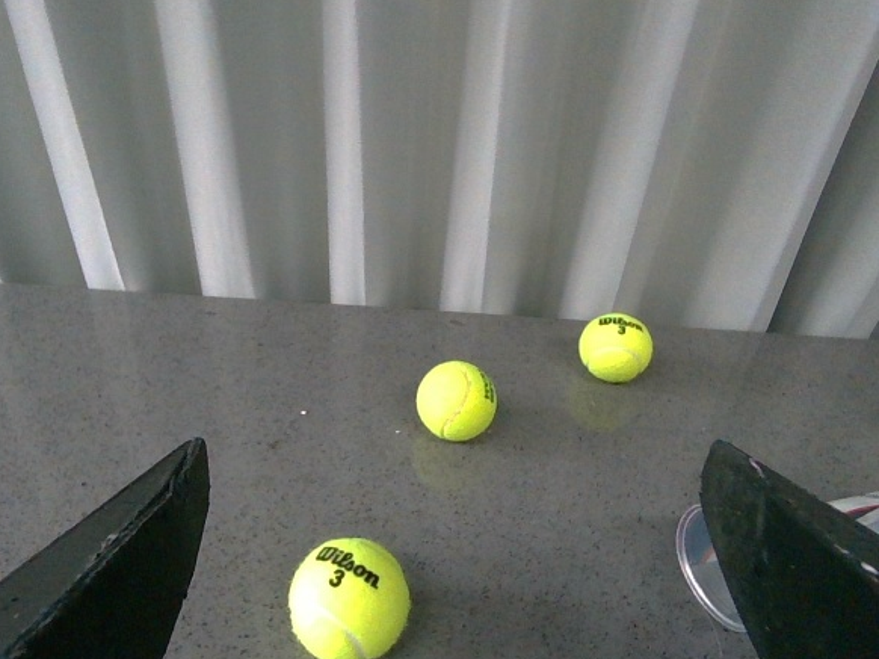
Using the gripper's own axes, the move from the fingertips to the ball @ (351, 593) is three centimetres to the left, twenty-one centimetres down and thirteen centimetres forward.
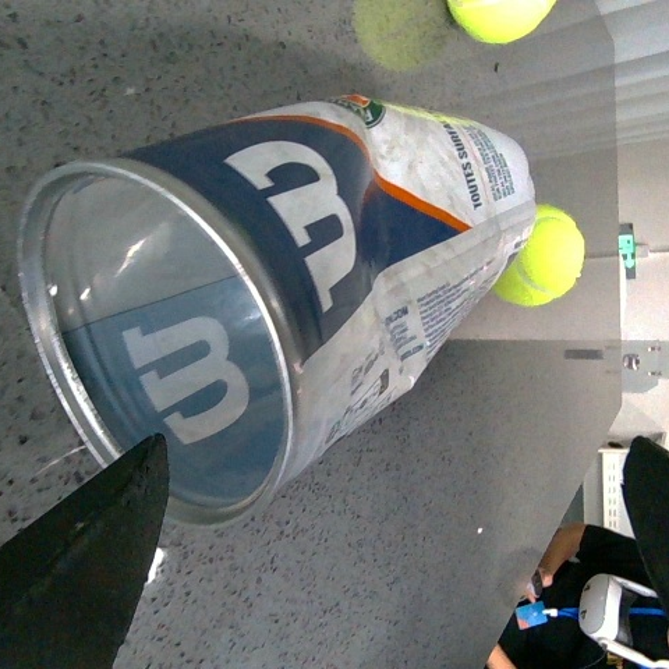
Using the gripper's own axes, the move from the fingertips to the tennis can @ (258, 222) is two centimetres to the left, four centimetres up and two centimetres forward.
